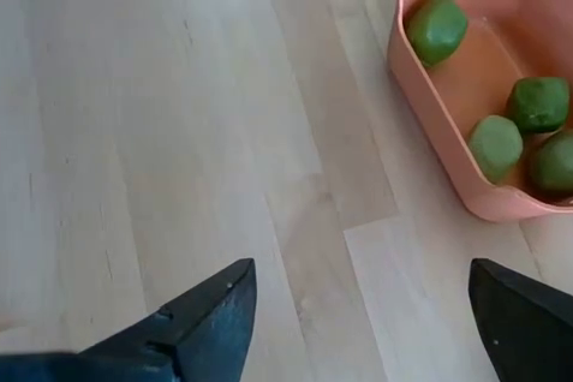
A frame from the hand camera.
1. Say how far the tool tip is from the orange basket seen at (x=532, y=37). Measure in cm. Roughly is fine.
32 cm from the fingertips.
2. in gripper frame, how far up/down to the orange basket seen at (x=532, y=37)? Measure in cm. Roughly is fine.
Go 8 cm up.
